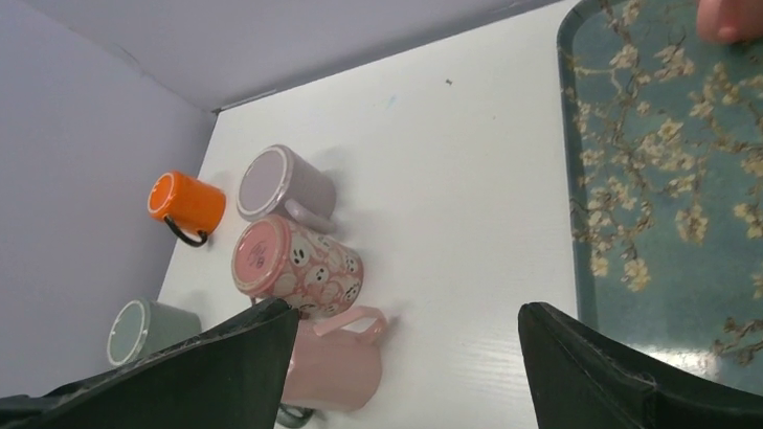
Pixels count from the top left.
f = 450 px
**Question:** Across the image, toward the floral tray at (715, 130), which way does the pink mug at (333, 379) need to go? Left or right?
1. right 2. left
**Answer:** 1.

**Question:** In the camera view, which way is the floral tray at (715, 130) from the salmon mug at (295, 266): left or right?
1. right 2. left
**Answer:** 1.

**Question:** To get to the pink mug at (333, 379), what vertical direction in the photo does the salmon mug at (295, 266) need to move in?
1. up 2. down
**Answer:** 2.

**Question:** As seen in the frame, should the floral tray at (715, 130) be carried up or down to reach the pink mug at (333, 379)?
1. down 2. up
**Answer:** 1.

